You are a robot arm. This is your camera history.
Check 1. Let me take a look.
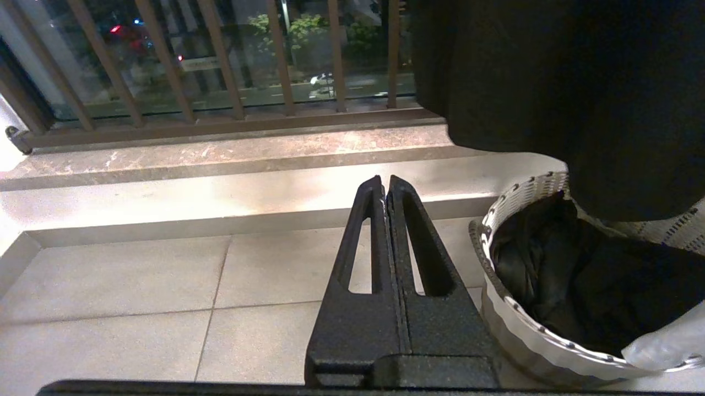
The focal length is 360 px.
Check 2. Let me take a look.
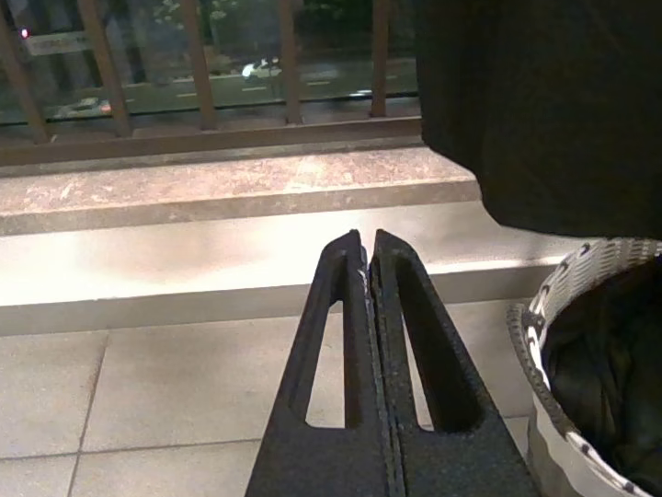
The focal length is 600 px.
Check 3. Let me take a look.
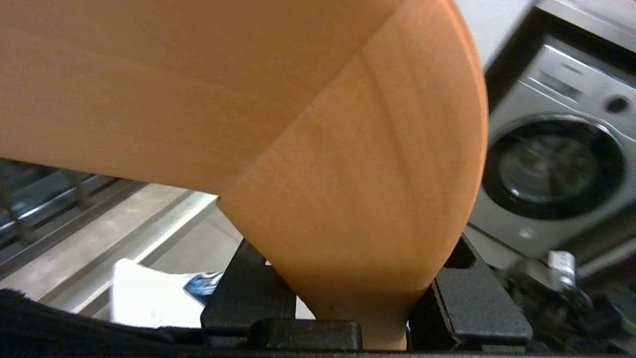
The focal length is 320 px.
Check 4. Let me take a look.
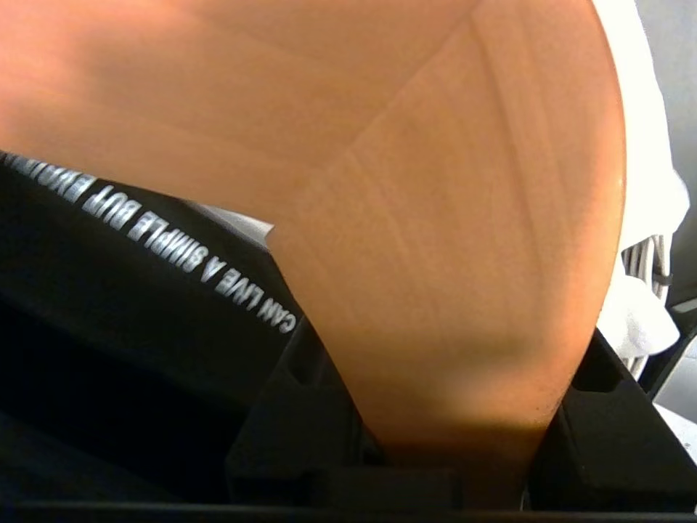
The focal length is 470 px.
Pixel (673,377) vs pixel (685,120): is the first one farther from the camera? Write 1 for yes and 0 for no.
0
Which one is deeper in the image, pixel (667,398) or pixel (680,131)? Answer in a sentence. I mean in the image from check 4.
Pixel (680,131) is further.
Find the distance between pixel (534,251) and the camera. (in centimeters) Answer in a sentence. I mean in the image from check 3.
Pixel (534,251) sits about 143.7 cm away.
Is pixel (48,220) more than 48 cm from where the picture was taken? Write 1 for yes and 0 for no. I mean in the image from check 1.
1
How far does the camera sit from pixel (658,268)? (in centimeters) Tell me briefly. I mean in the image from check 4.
Roughly 27.0 cm from the viewpoint.
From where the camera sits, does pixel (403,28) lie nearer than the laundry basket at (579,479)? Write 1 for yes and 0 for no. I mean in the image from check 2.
0
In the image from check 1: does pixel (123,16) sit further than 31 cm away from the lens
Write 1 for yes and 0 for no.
1
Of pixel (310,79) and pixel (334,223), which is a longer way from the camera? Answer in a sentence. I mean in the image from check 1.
Pixel (334,223) sits farther back.
